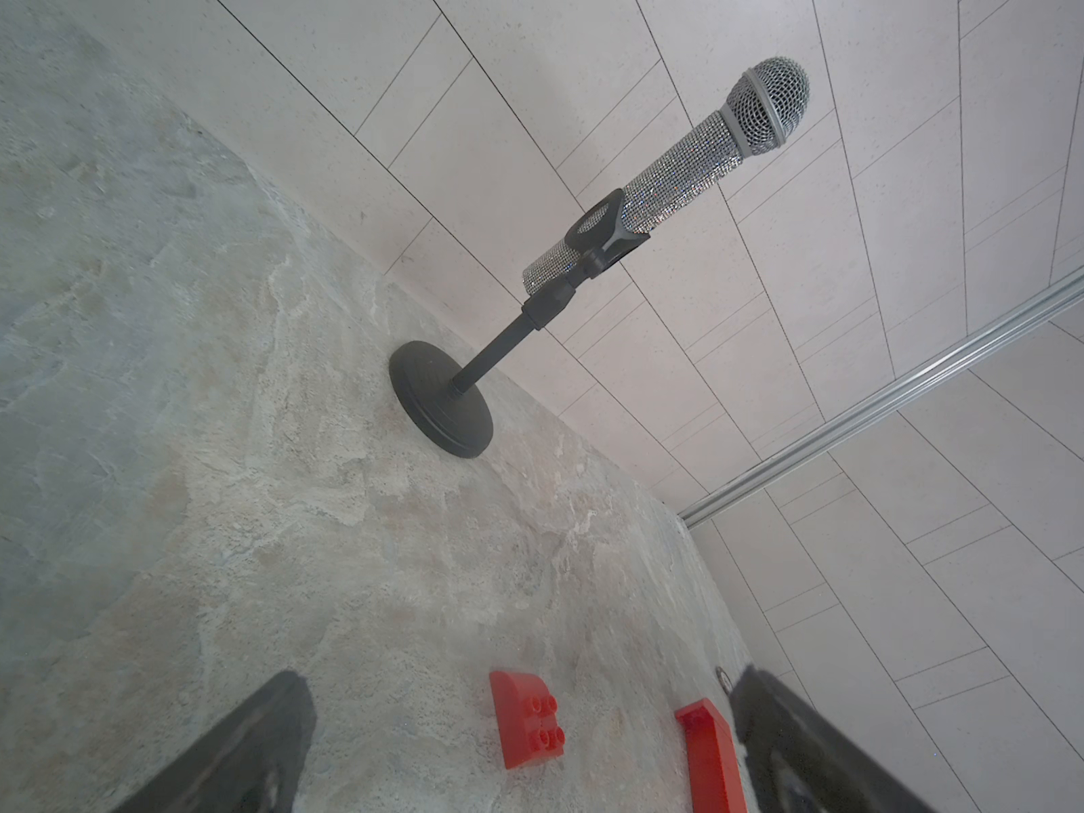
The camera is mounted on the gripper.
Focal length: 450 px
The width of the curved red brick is 36 mm.
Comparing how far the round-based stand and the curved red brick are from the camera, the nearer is the curved red brick.
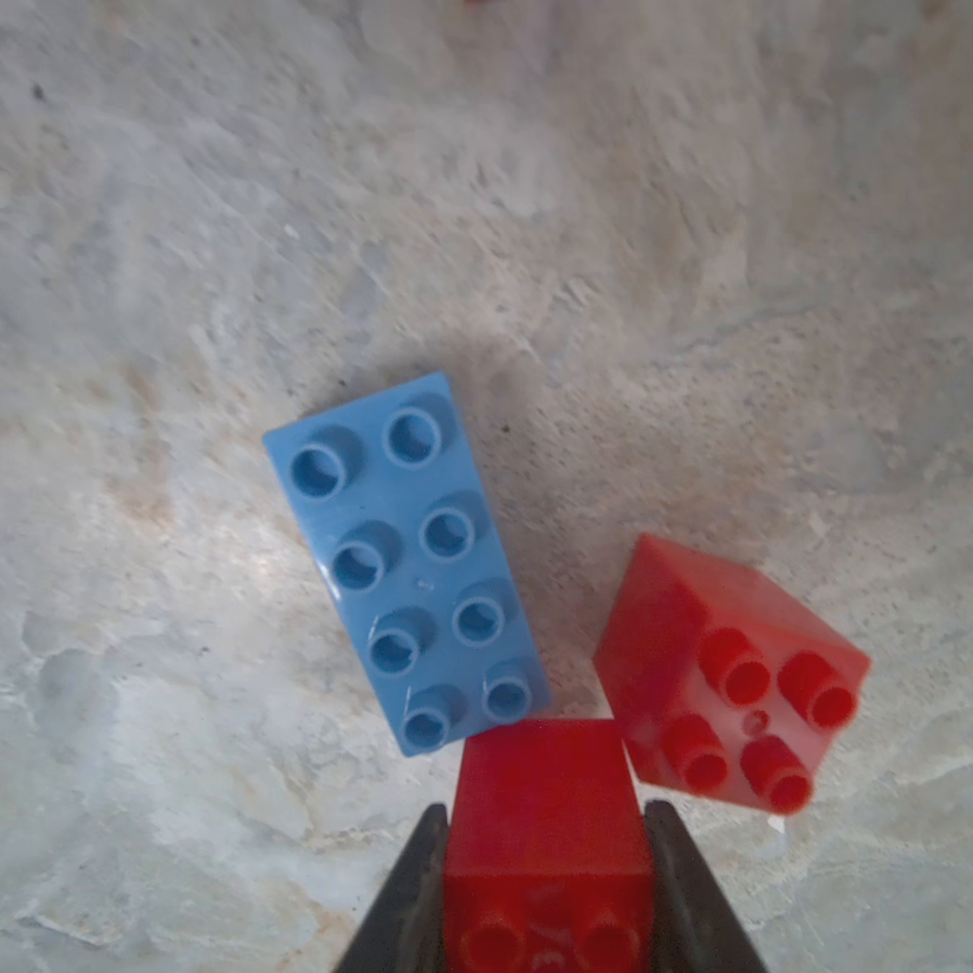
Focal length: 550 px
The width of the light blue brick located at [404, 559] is 29 mm.
